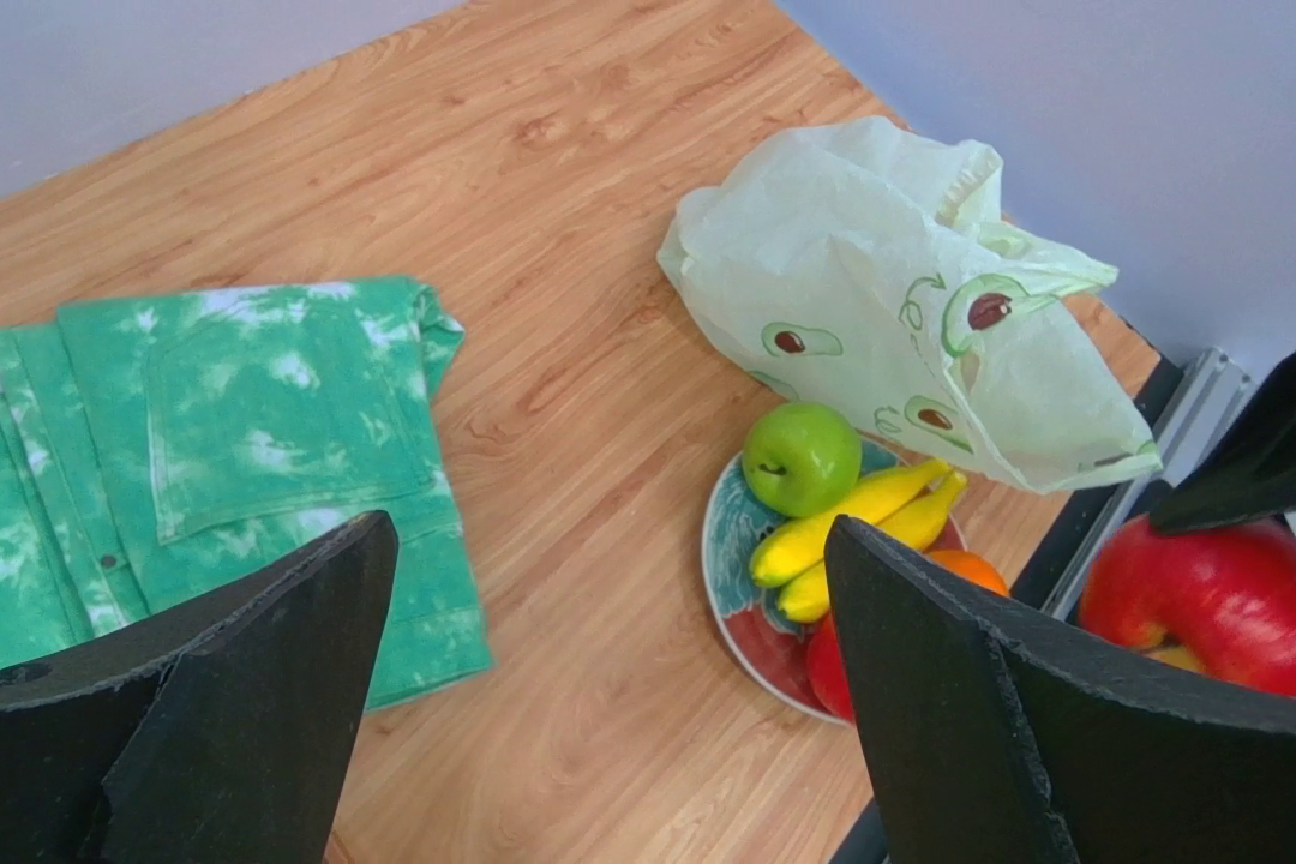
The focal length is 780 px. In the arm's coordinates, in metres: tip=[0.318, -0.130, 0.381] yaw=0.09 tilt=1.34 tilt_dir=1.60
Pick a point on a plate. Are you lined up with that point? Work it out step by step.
Plate: at (723, 551)
Going straight down, the gripper lands at: (470, 732)
Offset right in the picture ≈ 0.164 m
Offset up in the picture ≈ 0.124 m
Picture right, in the arm's axes = (cos(yaw), sin(yaw)) = (cos(0.09), sin(0.09)) = (0.996, 0.090)
Picture up, in the arm's axes = (-sin(yaw), cos(yaw)) = (-0.090, 0.996)
Move = offset right · picture right + offset up · picture up = 0.164 · (0.996, 0.090) + 0.124 · (-0.090, 0.996) = (0.152, 0.138) m
Target = tip + move = (0.318, -0.130) + (0.152, 0.138) = (0.470, 0.008) m
Length of the move = √(0.152² + 0.138²) = 0.205 m
Lined up (within 0.02 m)? 0.205 ≥ 0.02, so no
